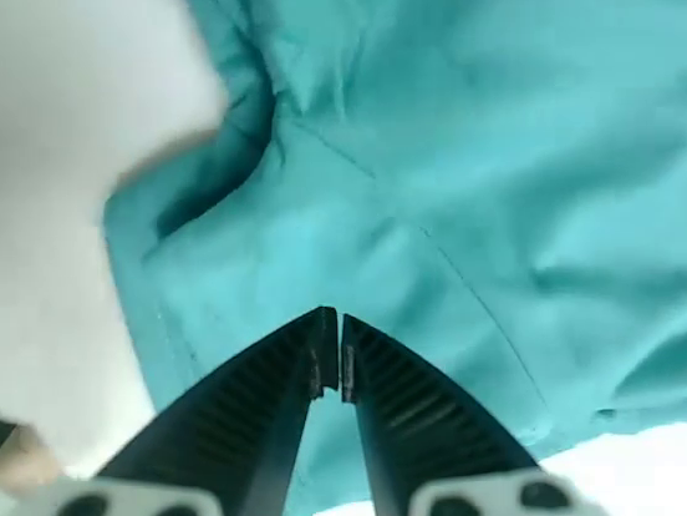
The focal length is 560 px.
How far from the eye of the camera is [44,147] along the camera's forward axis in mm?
147

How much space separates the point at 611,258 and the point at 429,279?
54 mm

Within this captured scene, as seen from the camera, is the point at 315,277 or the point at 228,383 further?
the point at 315,277

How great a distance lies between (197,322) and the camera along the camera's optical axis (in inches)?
6.40

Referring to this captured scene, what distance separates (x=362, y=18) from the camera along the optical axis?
13.7 cm

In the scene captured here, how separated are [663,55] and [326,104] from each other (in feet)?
0.290

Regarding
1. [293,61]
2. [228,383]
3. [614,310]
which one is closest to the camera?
[228,383]

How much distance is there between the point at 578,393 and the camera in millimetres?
165

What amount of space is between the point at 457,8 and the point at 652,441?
0.160 metres

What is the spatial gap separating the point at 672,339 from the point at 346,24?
5.23 inches

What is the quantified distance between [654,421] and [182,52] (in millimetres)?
182

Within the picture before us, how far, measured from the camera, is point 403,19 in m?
0.138

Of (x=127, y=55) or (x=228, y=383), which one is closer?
(x=228, y=383)

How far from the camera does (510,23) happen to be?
135mm

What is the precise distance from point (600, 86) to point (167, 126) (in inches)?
4.45

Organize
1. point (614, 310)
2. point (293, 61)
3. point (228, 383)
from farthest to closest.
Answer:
point (614, 310)
point (293, 61)
point (228, 383)

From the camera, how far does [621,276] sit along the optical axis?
6.39 inches

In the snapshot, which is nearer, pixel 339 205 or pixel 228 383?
pixel 228 383

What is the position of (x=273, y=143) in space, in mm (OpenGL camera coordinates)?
(-18, 29, -145)

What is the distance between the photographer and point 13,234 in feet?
0.508

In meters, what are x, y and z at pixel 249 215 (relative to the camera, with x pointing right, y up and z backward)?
(-0.025, 0.011, -0.148)

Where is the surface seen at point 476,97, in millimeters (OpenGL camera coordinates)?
(34, 41, -141)

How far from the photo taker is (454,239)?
0.158 m
